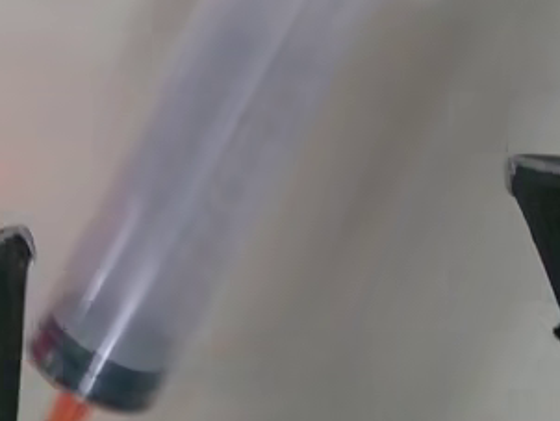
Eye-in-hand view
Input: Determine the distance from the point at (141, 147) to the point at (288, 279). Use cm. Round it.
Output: approx. 4 cm
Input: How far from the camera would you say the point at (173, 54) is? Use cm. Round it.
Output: approx. 17 cm
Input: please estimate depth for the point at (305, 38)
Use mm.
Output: approx. 162 mm
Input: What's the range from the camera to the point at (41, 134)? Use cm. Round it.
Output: approx. 17 cm
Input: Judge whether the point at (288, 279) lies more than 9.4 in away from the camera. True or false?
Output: false
